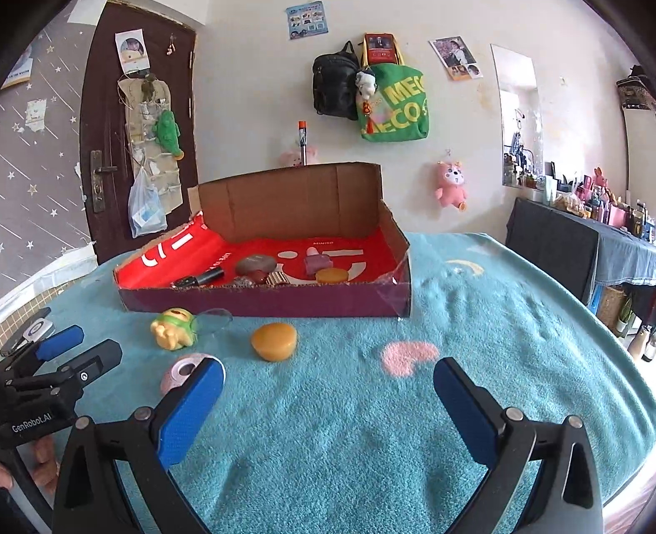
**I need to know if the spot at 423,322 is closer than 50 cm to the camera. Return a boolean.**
True

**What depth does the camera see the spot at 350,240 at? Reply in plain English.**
The picture puts the spot at 350,240 at a depth of 45.9 cm.

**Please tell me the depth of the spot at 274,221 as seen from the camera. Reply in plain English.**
The range from the camera to the spot at 274,221 is 47.2 cm.

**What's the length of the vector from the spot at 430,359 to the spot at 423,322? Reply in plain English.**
The vector from the spot at 430,359 to the spot at 423,322 has a length of 5.2 cm.

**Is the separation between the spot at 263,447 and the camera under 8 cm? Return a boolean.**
False

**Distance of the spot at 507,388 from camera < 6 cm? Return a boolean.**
False

